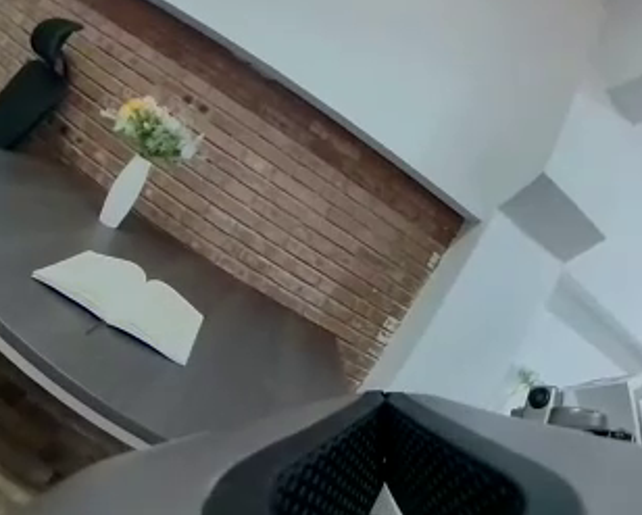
1. Give a pixel on an open notebook, and its distance along the optical axis in centimeters.
(117, 303), 52.7 centimetres
2. Do you have the brick wall in sight? True or false?
true
